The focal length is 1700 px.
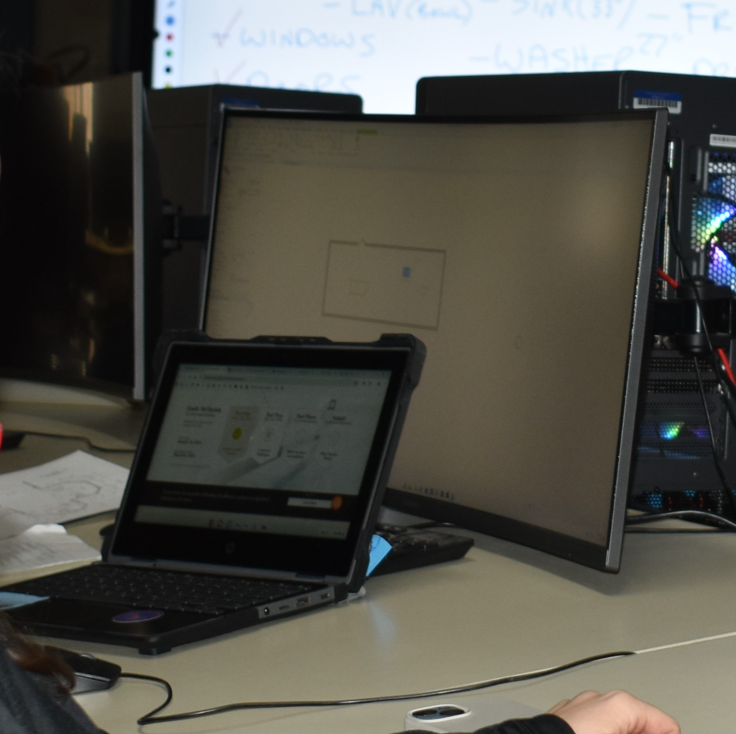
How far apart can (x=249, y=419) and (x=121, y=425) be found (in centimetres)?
100

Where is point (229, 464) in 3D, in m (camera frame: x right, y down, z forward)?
(-0.13, 0.09, 1.65)

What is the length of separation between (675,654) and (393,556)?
366 mm

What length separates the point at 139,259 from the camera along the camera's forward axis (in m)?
2.24

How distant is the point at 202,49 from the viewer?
3.85 meters

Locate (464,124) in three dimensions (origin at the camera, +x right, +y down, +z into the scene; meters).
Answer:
(0.10, -0.25, 1.72)

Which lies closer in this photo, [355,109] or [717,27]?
[355,109]

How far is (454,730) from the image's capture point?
1.21 m

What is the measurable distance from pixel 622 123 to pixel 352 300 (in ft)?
1.40

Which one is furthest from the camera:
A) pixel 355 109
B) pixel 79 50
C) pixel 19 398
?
pixel 79 50

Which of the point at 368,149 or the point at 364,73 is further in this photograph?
the point at 364,73

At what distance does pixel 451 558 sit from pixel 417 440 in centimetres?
14

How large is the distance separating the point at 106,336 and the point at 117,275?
97 mm

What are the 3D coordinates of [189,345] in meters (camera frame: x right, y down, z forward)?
(-0.18, -0.02, 1.72)

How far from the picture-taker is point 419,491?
1.80 meters

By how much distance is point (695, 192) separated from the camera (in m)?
1.97

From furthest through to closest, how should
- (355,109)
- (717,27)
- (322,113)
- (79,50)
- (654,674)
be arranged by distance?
(79,50) → (717,27) → (355,109) → (322,113) → (654,674)

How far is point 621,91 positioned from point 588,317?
1.54ft

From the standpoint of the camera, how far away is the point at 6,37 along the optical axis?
9156mm

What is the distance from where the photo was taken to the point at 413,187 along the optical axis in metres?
1.78

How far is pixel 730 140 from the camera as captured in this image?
1994 mm

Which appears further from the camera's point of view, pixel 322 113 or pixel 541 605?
pixel 322 113

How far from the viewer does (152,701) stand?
4.20 ft
